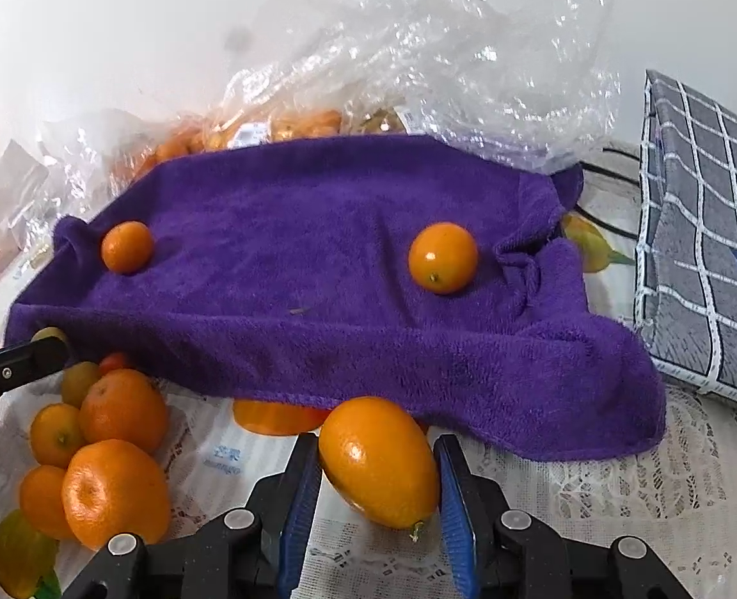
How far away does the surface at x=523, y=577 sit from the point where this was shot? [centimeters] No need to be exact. That's 5 centimeters.
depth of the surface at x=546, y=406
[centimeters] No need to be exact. 11 centimeters, roughly.
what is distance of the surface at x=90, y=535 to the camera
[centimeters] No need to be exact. It's roughly 9 centimeters from the lens.
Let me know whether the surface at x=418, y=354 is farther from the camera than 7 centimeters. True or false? True.
